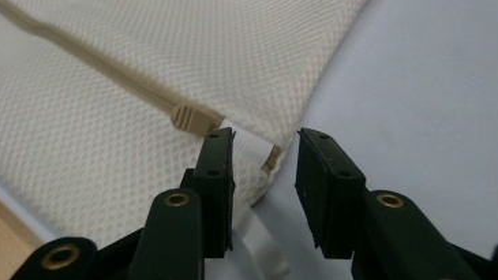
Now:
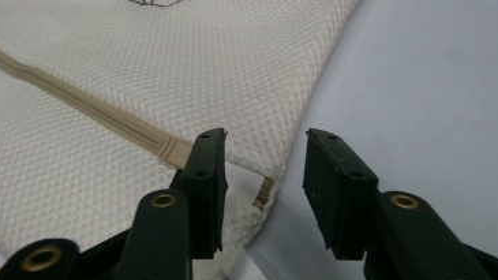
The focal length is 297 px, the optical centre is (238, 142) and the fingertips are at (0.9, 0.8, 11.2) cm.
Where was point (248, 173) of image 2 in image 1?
[258, 140]
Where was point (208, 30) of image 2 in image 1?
[226, 6]
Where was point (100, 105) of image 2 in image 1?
[116, 65]
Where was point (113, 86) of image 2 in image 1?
[131, 49]
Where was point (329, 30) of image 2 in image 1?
[343, 17]
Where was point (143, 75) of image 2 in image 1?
[162, 41]
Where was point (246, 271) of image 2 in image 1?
[251, 225]
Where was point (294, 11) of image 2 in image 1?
out of view
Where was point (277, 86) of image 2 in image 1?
[290, 64]
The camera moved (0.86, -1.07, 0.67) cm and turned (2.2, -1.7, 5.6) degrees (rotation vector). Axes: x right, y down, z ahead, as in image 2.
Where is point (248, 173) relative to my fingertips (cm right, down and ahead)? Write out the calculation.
Match in image 1: (258, 140)
Lens distortion: small
With the camera's turn undone = (258, 140) rotated by (-2.2, 1.7, -5.6) degrees = (267, 149)
Parallax in y = 149 - 173 = -24 px
Pixels from centre = 149 - 142 = 7 px
Depth = (focal length · move down - pixels from centre · move ahead) / parallax = (297 · (-1.07) - 7 · 0.67) / (-24) = (-317.79 - 4.69) / (-24) = -322.48 / (-24) = 13.4 cm
Right of the camera = (x - centre x) · depth / focal length = (248 - 238) · 13.4 / 297 = 0.5 cm
Down from the camera = (y - centre y) · depth / focal length = (173 - 142) · 13.4 / 297 = 1.4 cm
From the fingertips = (right, down, depth) - fingertips = (0.5, 1.4, 13.4) - (0.9, 0.8, 11.2) = (-0.4, 0.6, 2.2) cm
Is that point where the fingertips would close? no
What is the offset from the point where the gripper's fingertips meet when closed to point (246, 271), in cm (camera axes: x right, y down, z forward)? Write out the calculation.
Match in image 1: (251, 225)
Lens distortion: small
With the camera's turn undone = (251, 225) rotated by (-2.2, 1.7, -5.6) degrees = (269, 235)
Parallax in y = 235 - 271 = -36 px
Pixels from centre = 235 - 142 = 93 px
Depth = (focal length · move down - pixels from centre · move ahead) / parallax = (297 · (-1.07) - 93 · 0.67) / (-36) = (-317.79 - 62.31) / (-36) = -380.1 / (-36) = 10.6 cm
Right of the camera = (x - centre x) · depth / focal length = (246 - 238) · 10.6 / 297 = 0.3 cm
Down from the camera = (y - centre y) · depth / focal length = (271 - 142) · 10.6 / 297 = 4.6 cm
From the fingertips = (right, down, depth) - fingertips = (0.3, 4.6, 10.6) - (0.9, 0.8, 11.2) = (-0.6, 3.8, -0.6) cm
Is that point where the fingertips would close? no
